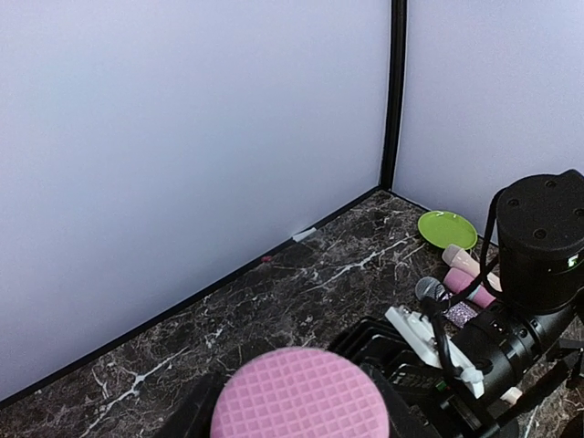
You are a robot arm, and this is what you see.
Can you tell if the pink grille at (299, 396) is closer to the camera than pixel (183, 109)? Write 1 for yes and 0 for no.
1
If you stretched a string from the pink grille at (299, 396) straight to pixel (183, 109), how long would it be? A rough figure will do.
About 45cm
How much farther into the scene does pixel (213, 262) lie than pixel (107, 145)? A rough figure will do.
About 22cm
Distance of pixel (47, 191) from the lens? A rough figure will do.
About 34cm
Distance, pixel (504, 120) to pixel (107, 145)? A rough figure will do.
About 77cm
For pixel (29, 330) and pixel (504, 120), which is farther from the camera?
Pixel (504, 120)
